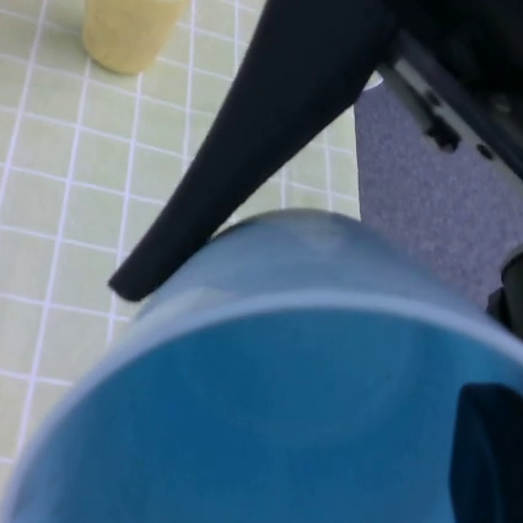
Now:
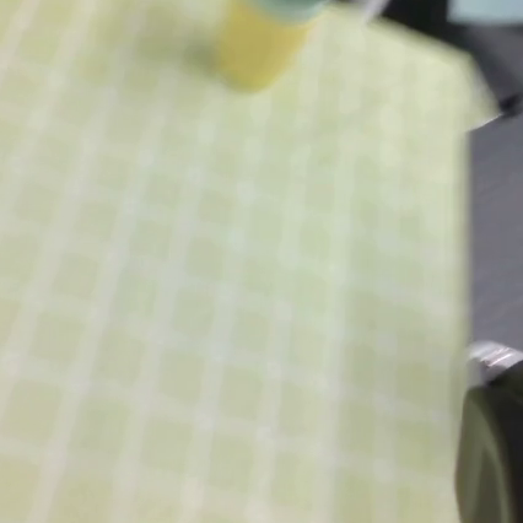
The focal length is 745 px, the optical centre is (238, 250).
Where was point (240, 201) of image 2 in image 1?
[131, 201]
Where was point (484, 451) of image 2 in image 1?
on the gripper
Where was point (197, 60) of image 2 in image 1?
[65, 45]
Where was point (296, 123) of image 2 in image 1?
[184, 104]
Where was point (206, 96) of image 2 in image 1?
[81, 84]
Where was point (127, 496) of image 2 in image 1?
out of view
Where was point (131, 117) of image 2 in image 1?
out of view
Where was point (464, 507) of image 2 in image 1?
on the gripper
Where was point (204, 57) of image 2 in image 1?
[73, 39]
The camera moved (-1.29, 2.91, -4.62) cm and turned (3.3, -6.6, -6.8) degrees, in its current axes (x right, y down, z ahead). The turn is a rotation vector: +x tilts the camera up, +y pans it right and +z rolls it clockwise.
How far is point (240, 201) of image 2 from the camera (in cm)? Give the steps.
Same point in image 1: (131, 201)
Lens distortion: small
Corrected for the turn = (131, 201) rotated by (-3.3, 6.6, 6.8) degrees = (221, 237)
Disparity in y = 237 − 201 = 36 px
Pixels from centre = 237 − 250 = -13 px
Depth = (focal length × move down − pixels from centre × move ahead) / disparity = (745 × 2.91 − (-13) × (-4.62)) / 36 = (2167.95 − 60.06) / 36 = 2107.89 / 36 = 58.6 cm
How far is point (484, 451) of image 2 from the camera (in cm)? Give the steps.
Same point in image 1: it moves with the camera, so can't triangulate
Depth ≈ 10.3 cm
